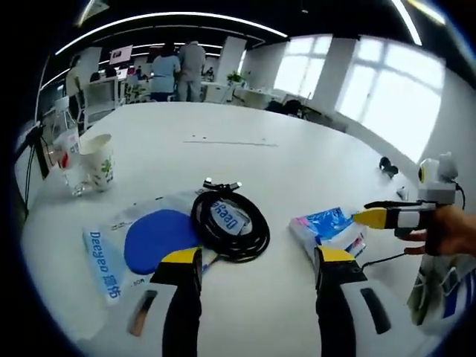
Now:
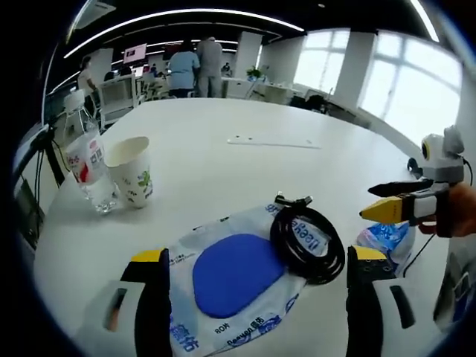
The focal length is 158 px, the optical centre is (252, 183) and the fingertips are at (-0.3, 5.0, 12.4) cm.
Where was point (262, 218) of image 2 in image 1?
[191, 199]
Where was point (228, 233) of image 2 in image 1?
[158, 208]
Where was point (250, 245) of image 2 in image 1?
[173, 219]
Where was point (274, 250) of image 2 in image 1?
[191, 224]
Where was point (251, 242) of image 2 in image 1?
[174, 216]
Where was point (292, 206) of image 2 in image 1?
[219, 190]
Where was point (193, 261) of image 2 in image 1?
[127, 228]
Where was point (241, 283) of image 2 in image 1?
[158, 247]
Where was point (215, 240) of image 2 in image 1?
[147, 213]
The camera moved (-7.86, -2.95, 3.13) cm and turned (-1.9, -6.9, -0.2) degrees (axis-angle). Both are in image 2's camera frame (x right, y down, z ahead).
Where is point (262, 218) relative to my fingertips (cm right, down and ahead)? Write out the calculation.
Same point in image 1: (191, 199)
Lens distortion: too large to triangulate
Estimated depth ≈ 19.9 cm
Right of the camera = (x − centre x) × depth ÷ focal length = (262 − 252) × 19.9 ÷ 158 = 1.3 cm
Down from the camera = (y − centre y) × depth ÷ focal length = (218 − 183) × 19.9 ÷ 158 = 4.4 cm
From the fingertips = (right, down, depth) − fingertips = (1.3, 4.4, 19.9) − (-0.3, 5.0, 12.4) = (1.6, -0.6, 7.5) cm
Would the fingertips close on that exact spot? no
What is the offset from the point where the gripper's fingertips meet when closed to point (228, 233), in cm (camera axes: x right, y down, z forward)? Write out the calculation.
Same point in image 1: (158, 208)
Lens distortion: too large to triangulate
Estimated depth ≈ 17.5 cm
Right of the camera ≈ -2.8 cm
Down from the camera ≈ 5.7 cm
From the fingertips = (right, down, depth) − fingertips = (-2.8, 5.7, 17.5) − (-0.3, 5.0, 12.4) = (-2.5, 0.7, 5.1) cm
Would the fingertips close on that exact spot? no
